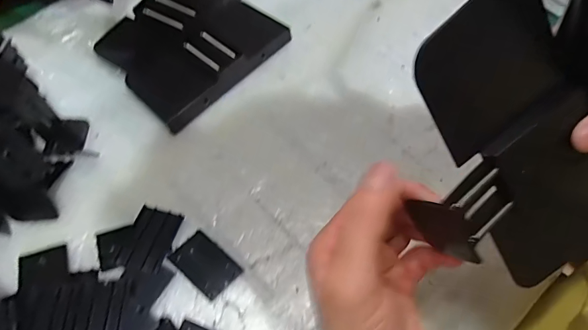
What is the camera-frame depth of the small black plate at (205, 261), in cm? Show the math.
Opposite edges: (183, 243), (228, 286)
Real size parallel to the image plane ≈ 5.1 cm
Size in the image = √((228 − 183)² + (286 − 243)²) = 62 px
Focal length ≈ 400 px
Depth = focal length × real size / size in the image = 400 × 5.1 / 62 = 32.9 cm
